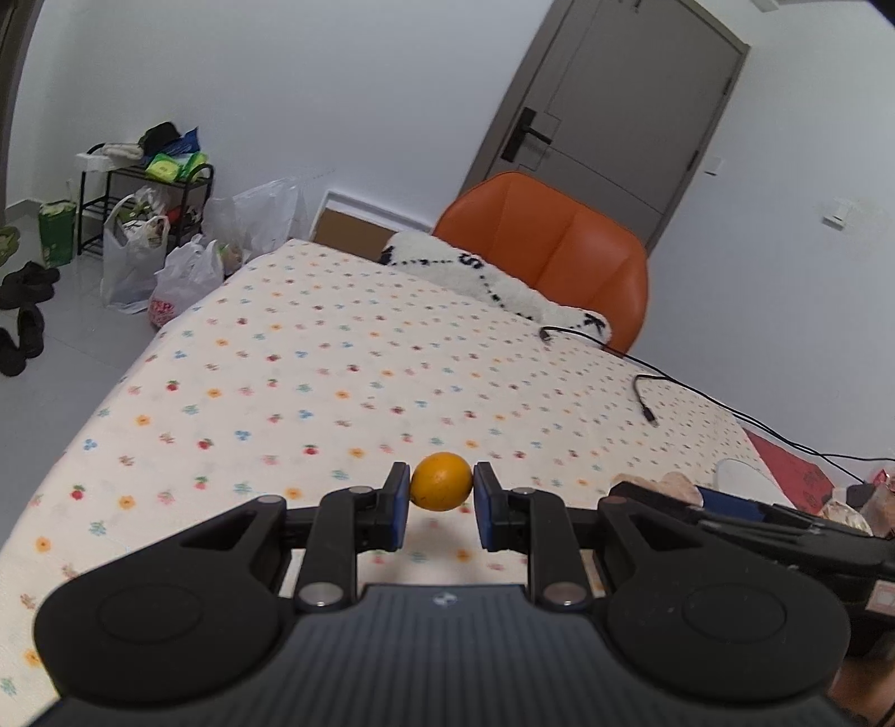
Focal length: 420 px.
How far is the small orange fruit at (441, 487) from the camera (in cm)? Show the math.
Actual span ≈ 2.1 cm
Edge pixels: (441, 452), (441, 510)
Span in the image = 510 - 452 = 58 px
Distance from the camera = focal length * actual span / span in the image = 420 * 2.1 / 58 = 15.2 cm
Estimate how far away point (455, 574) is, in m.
0.18
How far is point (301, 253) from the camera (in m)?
0.40
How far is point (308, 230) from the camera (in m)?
1.47
